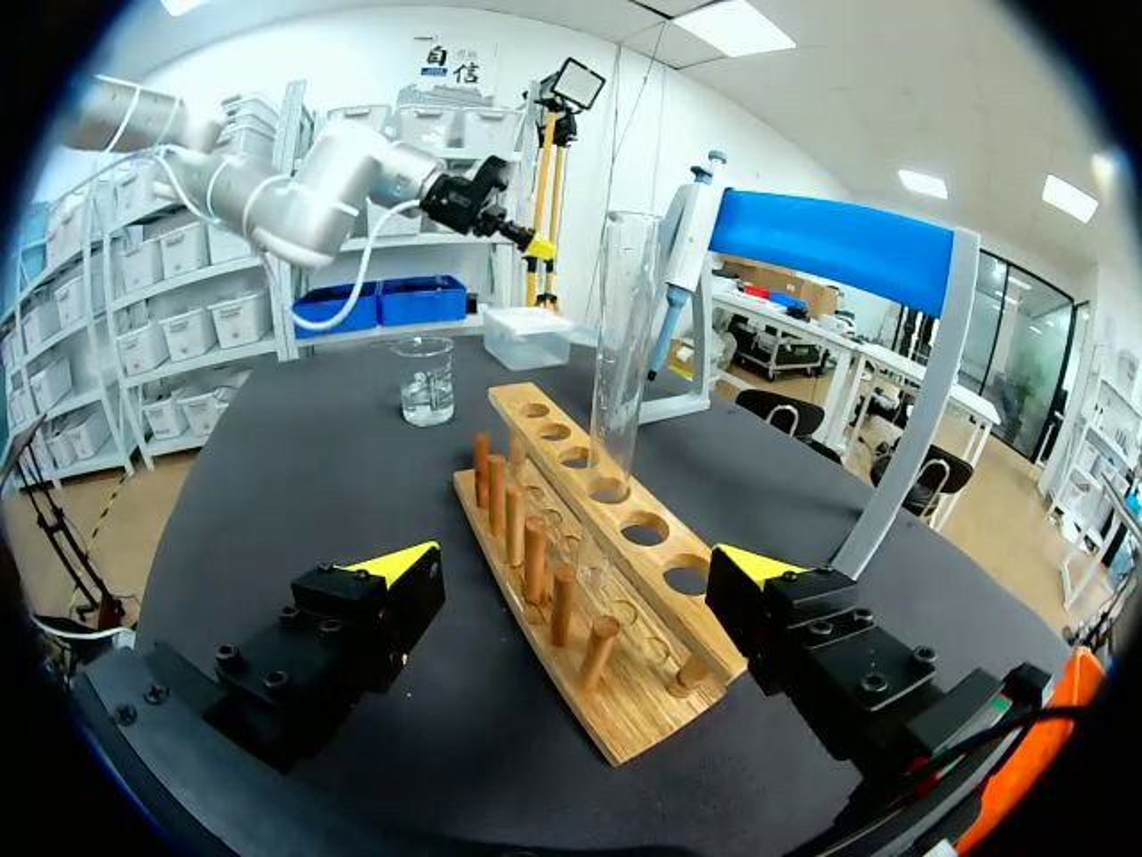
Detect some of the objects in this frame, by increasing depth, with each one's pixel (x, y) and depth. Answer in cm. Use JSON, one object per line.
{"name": "wooden test tube rack", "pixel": [670, 661], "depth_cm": 16.1}
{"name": "glass beaker", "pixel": [425, 372], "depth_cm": 35.3}
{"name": "clear plastic container", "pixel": [520, 338], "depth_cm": 52.2}
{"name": "white storage bin", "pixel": [436, 127], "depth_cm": 126.3}
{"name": "blue plastic bin", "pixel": [323, 304], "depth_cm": 130.9}
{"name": "white storage bin", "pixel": [491, 131], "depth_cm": 137.1}
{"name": "blue plastic bin", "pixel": [409, 300], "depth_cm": 151.0}

